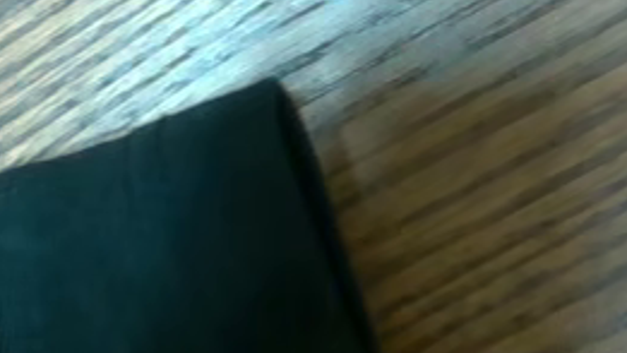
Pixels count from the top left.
What's the range from the camera to point <162, 166>? I need it in m. Just the number.
0.098
What's the range from the camera to point <532, 118>? I need it in m. Just the number.
0.098
camera to point <99, 159> distance pls
I need it in m. Just the number.
0.103
please estimate depth for point <308, 262>
I need it in m. Just the number.
0.094
Range to point <568, 284>? I need it in m. Just the number.
0.099
What is the distance between the camera and point <186, 135>? I need it in m. Just the number.
0.101
Length of the straight line joining point <532, 118> and point <162, 166>? I need it in m. Just the number.
0.046
Between point <308, 262> and point <248, 325>, what's the distance? I need it in m. Just the number.
0.011
